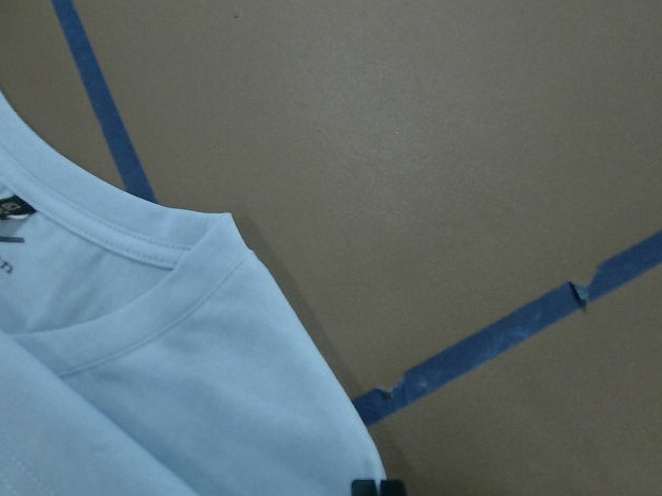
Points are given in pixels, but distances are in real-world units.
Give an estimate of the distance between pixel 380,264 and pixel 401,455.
66mm
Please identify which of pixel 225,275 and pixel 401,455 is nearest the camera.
pixel 401,455
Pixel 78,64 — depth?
239mm
